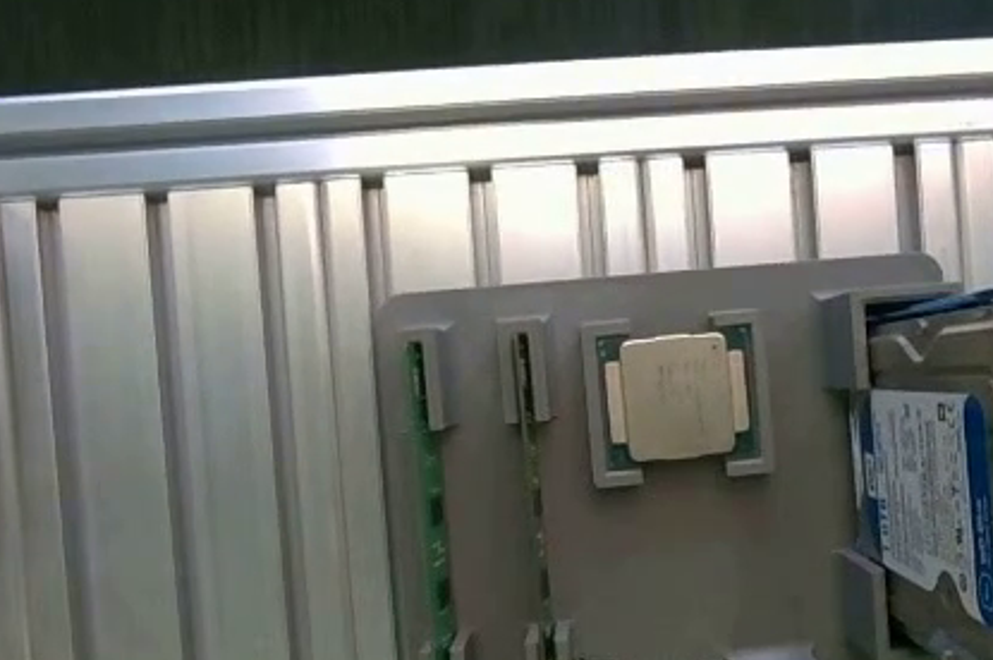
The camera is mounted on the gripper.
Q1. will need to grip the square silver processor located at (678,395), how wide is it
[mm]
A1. 40

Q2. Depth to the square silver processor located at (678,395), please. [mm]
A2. 332

